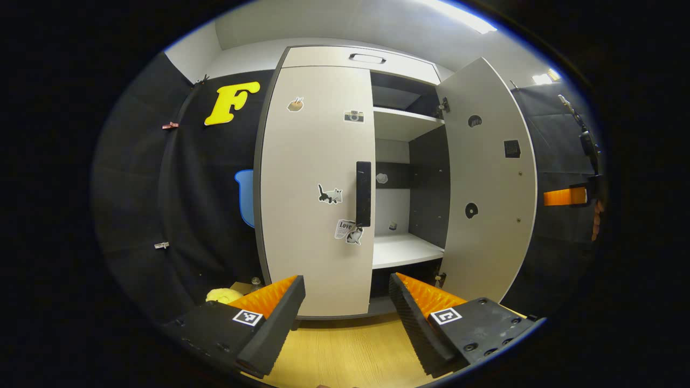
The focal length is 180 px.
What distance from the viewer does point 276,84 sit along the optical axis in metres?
0.33

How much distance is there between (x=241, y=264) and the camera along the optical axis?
704 mm

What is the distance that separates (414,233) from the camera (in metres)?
0.66

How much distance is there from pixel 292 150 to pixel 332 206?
0.16 m

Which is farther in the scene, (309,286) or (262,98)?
(262,98)

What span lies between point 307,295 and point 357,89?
0.61m

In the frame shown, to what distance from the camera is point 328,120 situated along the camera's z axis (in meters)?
0.35

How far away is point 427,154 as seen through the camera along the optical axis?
21.47 inches

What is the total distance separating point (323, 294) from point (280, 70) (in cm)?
69.2

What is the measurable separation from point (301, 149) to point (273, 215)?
0.17m

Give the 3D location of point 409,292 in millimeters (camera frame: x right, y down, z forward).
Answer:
(48, 79, 100)

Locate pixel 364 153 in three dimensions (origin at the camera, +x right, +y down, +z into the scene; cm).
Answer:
(4.5, -10.7, 36.7)

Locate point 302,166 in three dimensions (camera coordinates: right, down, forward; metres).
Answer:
(-0.088, -0.071, 0.351)

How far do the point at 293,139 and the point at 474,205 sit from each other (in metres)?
0.45

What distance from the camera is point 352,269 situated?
1.244 feet

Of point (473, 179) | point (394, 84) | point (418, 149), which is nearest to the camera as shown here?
point (473, 179)

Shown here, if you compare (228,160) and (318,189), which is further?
(228,160)

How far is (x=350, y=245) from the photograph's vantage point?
37.5 centimetres

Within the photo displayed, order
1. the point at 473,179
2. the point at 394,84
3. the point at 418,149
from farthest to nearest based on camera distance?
the point at 418,149
the point at 394,84
the point at 473,179

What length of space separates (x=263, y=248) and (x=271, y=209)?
4.23 inches

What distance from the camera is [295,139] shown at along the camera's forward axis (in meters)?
0.34

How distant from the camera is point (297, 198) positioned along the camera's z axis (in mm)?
354

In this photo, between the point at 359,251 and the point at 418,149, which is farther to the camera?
the point at 418,149
